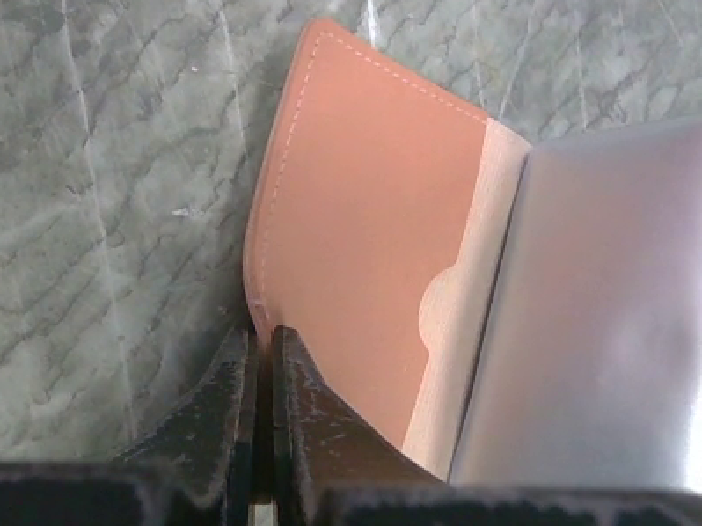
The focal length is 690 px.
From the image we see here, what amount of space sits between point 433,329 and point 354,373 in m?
0.025

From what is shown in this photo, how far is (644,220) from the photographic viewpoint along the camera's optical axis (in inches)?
6.35

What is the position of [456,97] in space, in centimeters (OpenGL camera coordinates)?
(2.7, 4.2, -17.9)

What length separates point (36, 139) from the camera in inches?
4.99

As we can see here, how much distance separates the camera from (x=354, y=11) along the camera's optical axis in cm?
16.8

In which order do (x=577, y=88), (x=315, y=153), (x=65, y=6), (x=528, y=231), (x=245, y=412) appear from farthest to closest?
(x=577, y=88), (x=528, y=231), (x=315, y=153), (x=65, y=6), (x=245, y=412)

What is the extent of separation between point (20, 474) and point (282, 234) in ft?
0.395

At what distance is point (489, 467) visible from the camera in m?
0.171

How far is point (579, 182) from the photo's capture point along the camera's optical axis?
0.176 m

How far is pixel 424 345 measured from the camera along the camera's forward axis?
176mm

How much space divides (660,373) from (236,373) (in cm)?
9.0

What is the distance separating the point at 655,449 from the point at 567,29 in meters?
0.124

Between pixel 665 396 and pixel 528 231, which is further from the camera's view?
pixel 528 231

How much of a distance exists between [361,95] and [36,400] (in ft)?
0.317

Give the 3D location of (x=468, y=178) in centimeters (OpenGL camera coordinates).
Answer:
(3.0, 2.2, -18.2)

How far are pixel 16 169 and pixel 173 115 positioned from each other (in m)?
0.034

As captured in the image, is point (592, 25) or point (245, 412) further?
point (592, 25)

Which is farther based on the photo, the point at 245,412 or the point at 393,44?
the point at 393,44

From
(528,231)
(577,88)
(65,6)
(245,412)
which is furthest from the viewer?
(577,88)

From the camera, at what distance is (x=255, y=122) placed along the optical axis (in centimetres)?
15.3

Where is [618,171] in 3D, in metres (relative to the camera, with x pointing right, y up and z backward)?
(0.063, 0.022, -0.169)

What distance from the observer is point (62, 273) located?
5.12 inches

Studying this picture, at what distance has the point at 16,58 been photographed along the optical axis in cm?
12.5
